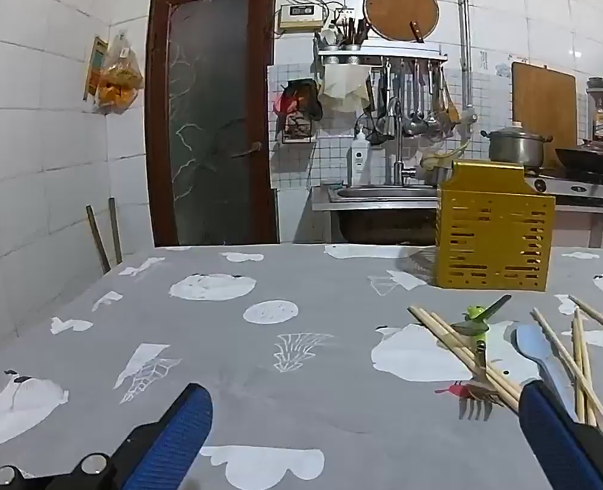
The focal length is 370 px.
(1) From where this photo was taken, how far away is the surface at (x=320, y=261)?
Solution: It's about 22.5 in away.
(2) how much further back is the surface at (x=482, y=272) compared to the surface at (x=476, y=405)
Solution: 7.9 in more distance.
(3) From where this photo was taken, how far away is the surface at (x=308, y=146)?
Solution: The surface at (x=308, y=146) sits about 66.9 in away.
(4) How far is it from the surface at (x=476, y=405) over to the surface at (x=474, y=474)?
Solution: It's about 2.7 in.
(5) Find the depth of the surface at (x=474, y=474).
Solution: Maybe 6.6 in.
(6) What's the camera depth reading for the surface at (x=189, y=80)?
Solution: It's 65.3 in away.
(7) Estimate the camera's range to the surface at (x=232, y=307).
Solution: 16.9 in.
